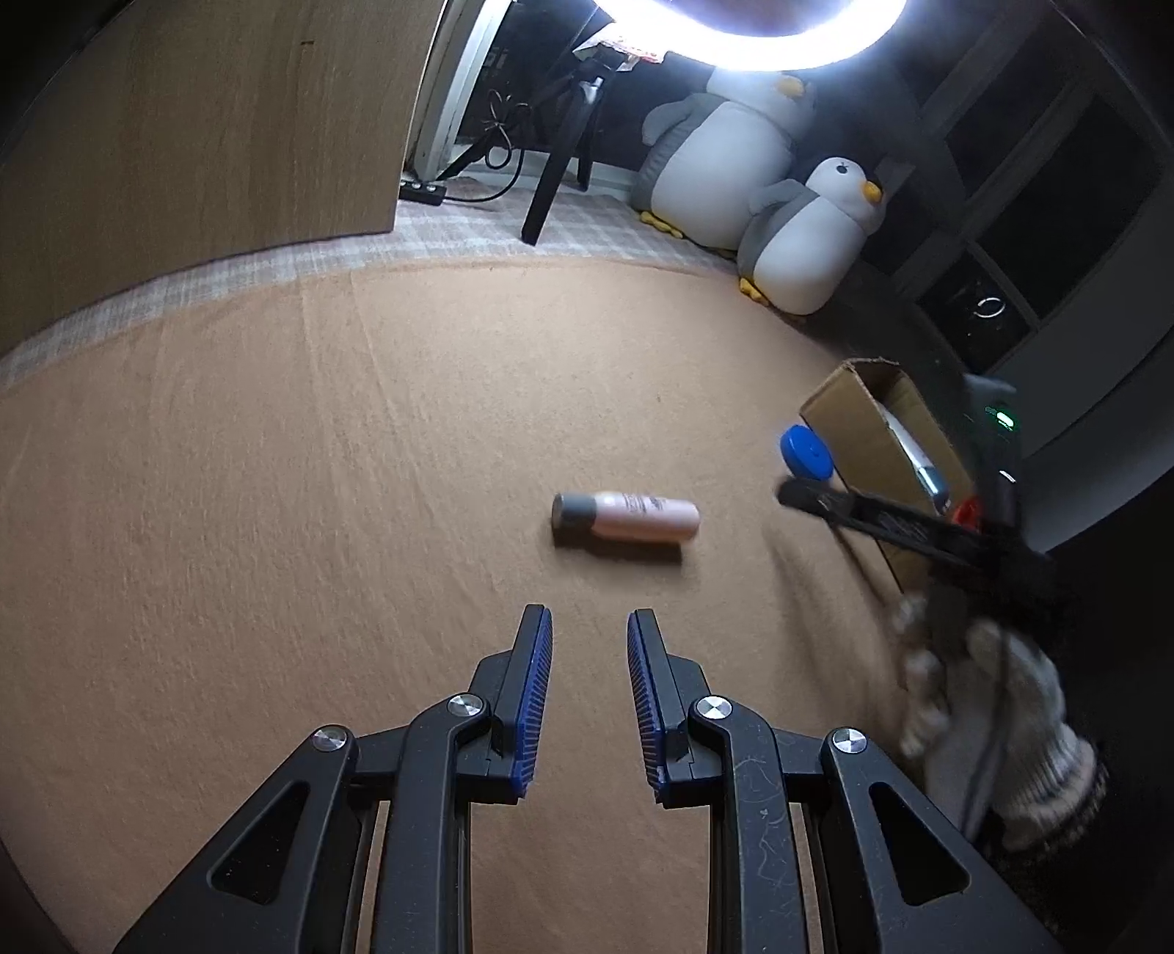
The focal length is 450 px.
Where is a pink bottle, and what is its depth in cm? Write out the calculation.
Pixel: (626, 516)
Endpoints: (624, 542), (626, 494)
Size in pixels = sqrt((626 - 624)**2 + (542 - 494)**2) = 48 px
Real size ~ 2.3 cm
Depth = focal length * real size / size in pixels = 450 * 2.3 / 48 = 21.6 cm
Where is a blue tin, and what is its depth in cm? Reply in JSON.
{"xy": [806, 453], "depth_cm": 30.7}
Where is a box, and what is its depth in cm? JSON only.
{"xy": [858, 434], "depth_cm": 31.2}
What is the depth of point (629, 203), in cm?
45.1
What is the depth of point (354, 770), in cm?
6.4
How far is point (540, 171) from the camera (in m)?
0.390
